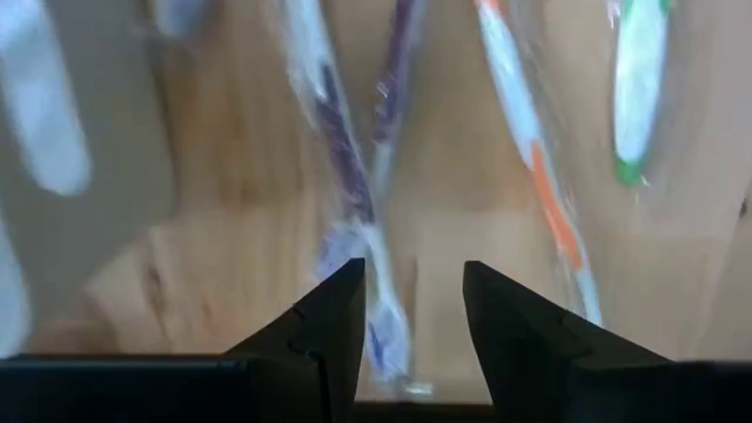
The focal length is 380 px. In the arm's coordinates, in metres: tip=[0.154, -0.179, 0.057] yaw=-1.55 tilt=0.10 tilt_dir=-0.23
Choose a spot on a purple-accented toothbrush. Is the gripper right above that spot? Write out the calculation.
Purple-accented toothbrush: at (350, 201)
Going straight down, the gripper lands at: (398, 224)
Offset right in the image ~ -0.021 m
Offset up in the image ~ 0.010 m
Image right, in the arm's axes = (cos(yaw), sin(yaw)) = (cos(-1.55), sin(-1.55)) = (0.021, -1.000)
Image up, in the arm's axes = (-sin(yaw), cos(yaw)) = (1.000, 0.021)
Move = offset right * image right + offset up * image up = -0.021 * (0.021, -1.000) + 0.010 * (1.000, 0.021) = (0.010, 0.021) m
Goal = tip + move = (0.154, -0.179) + (0.010, 0.021) = (0.164, -0.158) m
Distance to move = sqrt(0.010**2 + 0.021**2) = 0.023 m
Lined up (within 0.02 m)? 0.023 >= 0.02, so no
